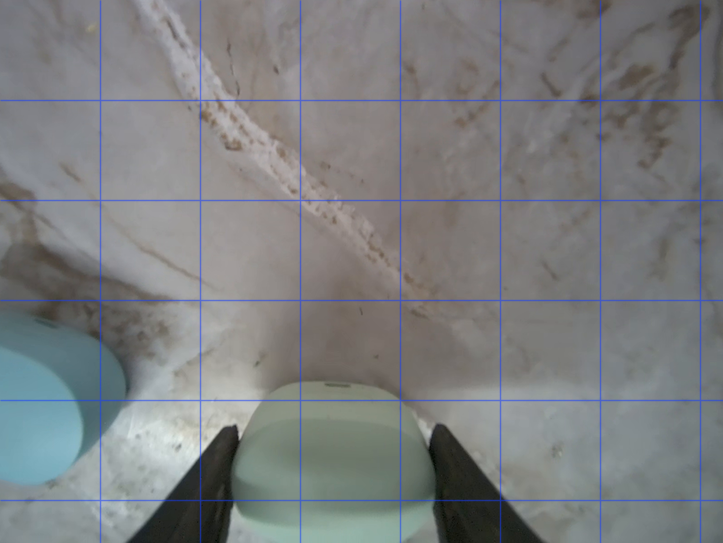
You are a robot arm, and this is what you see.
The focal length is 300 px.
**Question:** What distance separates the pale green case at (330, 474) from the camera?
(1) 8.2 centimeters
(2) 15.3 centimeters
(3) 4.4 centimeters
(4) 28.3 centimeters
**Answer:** (1) 8.2 centimeters

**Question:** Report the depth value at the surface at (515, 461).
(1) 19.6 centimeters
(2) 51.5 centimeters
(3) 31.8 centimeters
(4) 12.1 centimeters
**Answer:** (4) 12.1 centimeters

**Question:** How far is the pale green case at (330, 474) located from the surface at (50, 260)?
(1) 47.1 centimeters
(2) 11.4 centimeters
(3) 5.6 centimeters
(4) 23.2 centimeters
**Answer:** (2) 11.4 centimeters

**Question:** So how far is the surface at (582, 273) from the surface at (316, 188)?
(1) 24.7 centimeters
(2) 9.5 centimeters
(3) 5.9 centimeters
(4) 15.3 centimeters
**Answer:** (2) 9.5 centimeters

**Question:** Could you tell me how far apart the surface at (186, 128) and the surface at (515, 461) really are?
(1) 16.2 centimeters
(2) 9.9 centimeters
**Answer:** (1) 16.2 centimeters

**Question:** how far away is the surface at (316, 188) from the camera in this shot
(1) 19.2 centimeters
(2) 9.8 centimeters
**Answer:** (2) 9.8 centimeters

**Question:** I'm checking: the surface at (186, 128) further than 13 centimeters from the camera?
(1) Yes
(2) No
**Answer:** (2) No

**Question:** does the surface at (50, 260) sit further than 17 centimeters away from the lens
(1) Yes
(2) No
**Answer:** (2) No

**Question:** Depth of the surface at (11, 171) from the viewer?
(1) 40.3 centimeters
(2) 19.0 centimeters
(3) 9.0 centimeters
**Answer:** (3) 9.0 centimeters

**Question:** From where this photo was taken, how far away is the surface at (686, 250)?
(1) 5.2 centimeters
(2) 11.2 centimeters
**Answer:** (2) 11.2 centimeters

